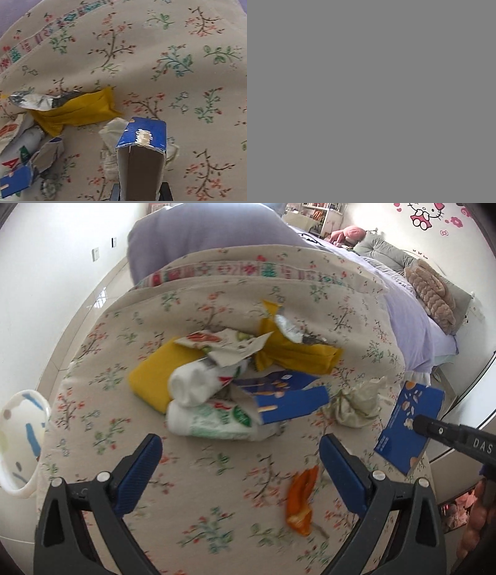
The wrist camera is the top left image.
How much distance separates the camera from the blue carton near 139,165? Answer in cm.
Approximately 7.4 cm
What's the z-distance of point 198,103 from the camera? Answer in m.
Approximately 0.249 m
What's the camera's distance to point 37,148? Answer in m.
Approximately 0.287 m
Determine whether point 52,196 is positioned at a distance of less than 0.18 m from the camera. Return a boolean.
False
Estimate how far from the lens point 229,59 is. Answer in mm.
Approximately 212 mm
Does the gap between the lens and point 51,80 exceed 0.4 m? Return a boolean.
False
